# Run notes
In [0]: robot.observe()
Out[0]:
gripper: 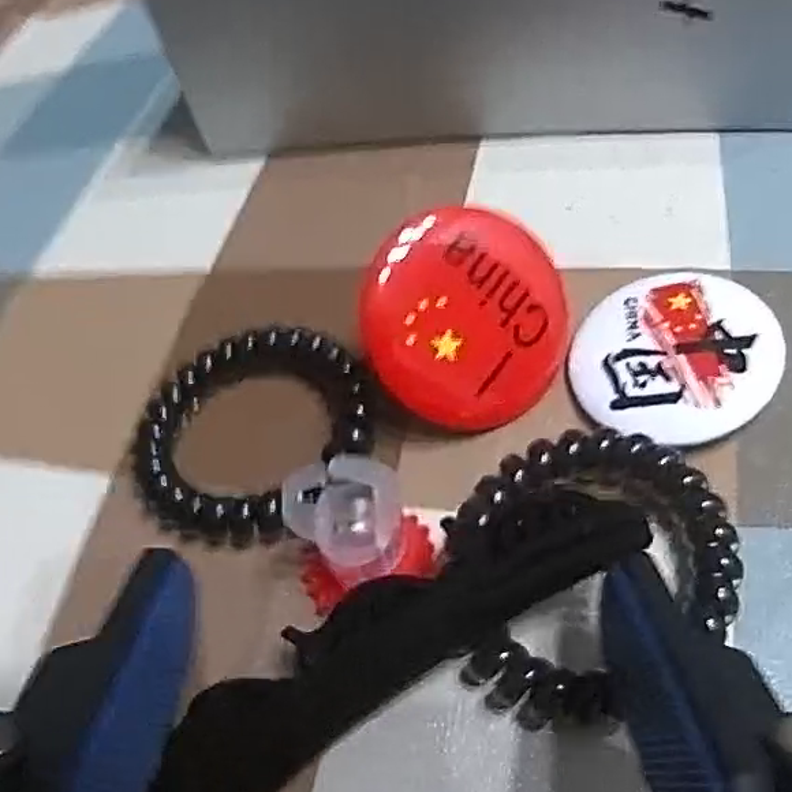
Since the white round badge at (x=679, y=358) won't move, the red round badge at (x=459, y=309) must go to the right in the image to meet it.
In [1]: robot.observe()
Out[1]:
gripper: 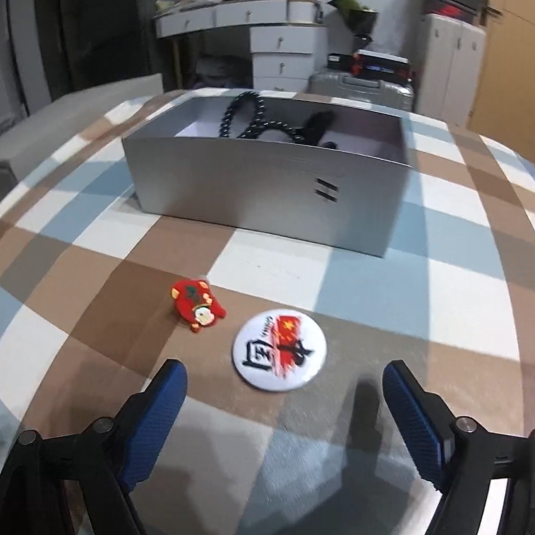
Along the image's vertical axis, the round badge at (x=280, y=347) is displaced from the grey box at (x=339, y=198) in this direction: down.
